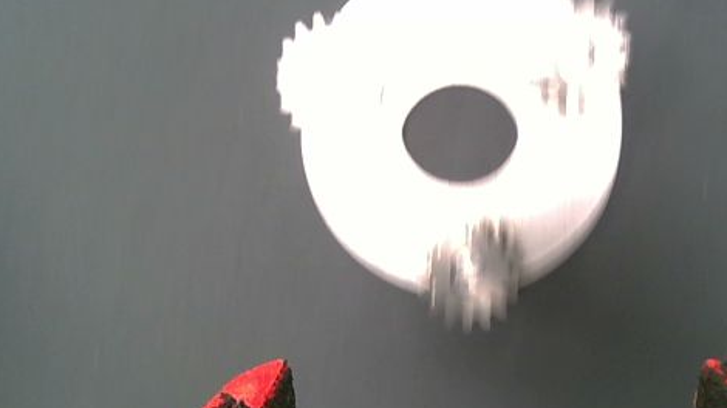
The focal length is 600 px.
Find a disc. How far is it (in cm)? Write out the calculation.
Location: (560, 193)
Endpoints: (315, 19), (601, 214)
Span in the image = sqrt((601 - 315)^2 + (214 - 19)^2) = 346 px
True span: about 15.0 cm
Distance from the camera = focal length * true span / span in the image = 600 * 15.0 / 346 = 26.0 cm
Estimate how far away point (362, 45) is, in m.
0.250
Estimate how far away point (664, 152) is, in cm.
25.9
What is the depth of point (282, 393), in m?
0.086
